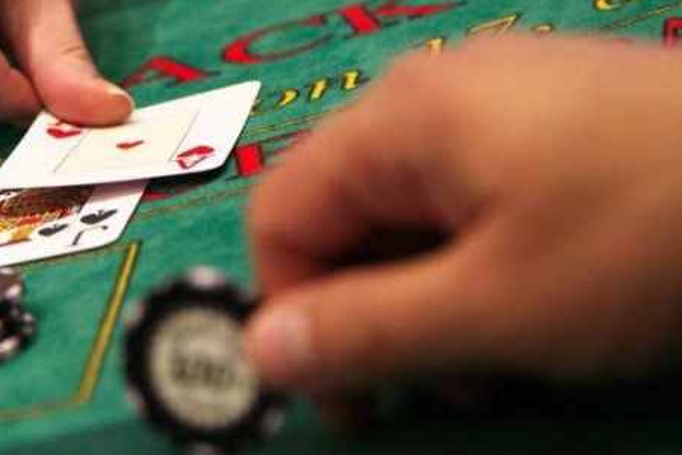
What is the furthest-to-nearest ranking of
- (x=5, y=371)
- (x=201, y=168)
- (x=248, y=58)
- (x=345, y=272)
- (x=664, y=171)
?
1. (x=248, y=58)
2. (x=201, y=168)
3. (x=5, y=371)
4. (x=345, y=272)
5. (x=664, y=171)

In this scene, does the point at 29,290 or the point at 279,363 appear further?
the point at 29,290

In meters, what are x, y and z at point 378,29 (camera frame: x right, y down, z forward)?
(0.05, -0.25, 1.95)

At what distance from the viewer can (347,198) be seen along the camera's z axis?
3.41 feet

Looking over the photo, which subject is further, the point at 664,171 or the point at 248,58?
the point at 248,58

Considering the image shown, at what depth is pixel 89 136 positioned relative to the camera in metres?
1.78

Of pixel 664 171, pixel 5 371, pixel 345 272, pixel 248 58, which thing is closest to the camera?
pixel 664 171

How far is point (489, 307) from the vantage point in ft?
3.10

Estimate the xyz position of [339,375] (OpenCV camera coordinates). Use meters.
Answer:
(0.00, 0.10, 1.01)

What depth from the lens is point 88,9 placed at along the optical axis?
2371mm

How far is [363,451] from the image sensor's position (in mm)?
1053

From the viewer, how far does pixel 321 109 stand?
1.72m

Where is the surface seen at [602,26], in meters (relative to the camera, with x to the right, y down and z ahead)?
(0.29, -0.22, 1.73)

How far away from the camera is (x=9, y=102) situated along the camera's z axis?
190 centimetres

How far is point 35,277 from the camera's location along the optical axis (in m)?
1.47

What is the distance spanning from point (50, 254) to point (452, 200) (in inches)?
25.6

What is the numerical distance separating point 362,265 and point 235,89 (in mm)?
756

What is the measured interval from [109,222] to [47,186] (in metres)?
0.12

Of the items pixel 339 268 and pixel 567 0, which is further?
pixel 567 0

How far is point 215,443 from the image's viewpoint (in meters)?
1.09

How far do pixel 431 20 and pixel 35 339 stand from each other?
76 centimetres

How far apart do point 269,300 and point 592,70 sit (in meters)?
0.29

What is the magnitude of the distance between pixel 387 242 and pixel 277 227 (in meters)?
0.08
